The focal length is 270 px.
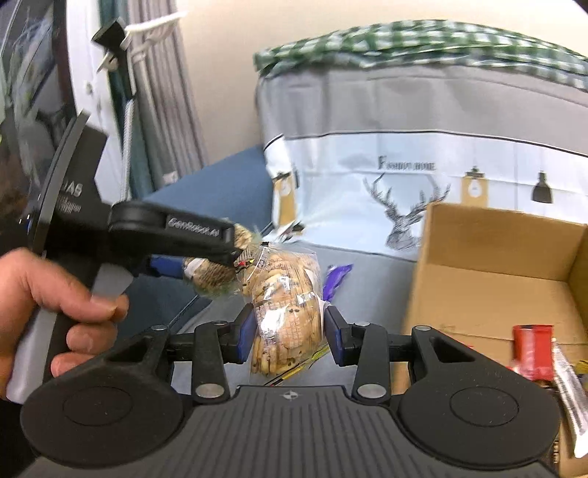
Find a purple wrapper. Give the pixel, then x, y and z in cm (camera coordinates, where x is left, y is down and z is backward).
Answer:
[336, 279], at (-6.7, 4.9, -40.0)

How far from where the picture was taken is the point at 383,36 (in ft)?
1.514

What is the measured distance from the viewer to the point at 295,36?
2.202ft

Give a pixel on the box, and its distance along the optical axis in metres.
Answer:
[489,279], 0.333 metres

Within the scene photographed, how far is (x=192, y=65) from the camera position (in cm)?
83.7

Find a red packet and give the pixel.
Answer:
(533, 353)

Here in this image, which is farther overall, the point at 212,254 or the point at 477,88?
the point at 477,88

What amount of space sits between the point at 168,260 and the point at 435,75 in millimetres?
611

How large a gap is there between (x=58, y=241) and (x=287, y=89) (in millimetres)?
614

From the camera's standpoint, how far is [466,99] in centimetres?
43.2

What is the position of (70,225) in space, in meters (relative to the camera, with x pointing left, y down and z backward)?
(0.132, -0.013, -0.123)

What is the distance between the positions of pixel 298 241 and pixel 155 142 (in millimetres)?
568

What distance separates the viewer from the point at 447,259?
1.226 ft

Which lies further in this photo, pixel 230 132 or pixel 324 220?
pixel 230 132

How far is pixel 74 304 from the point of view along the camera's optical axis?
123 mm

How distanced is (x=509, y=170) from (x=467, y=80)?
0.698ft

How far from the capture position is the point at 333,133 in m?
0.589

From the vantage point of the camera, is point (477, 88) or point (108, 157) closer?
point (477, 88)

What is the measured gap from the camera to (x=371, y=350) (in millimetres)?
77

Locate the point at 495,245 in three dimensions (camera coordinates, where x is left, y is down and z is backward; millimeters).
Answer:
(-299, -2, -321)
